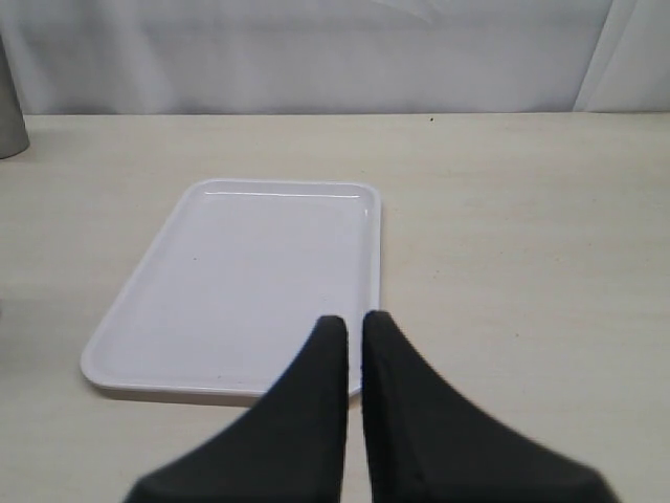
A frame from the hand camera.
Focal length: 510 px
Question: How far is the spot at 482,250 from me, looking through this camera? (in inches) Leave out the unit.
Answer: 18.7

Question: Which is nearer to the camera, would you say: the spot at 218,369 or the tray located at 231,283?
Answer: spot at 218,369

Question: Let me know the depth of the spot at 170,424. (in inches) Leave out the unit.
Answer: 12.8

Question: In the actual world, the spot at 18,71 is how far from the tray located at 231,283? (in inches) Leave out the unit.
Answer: 21.0

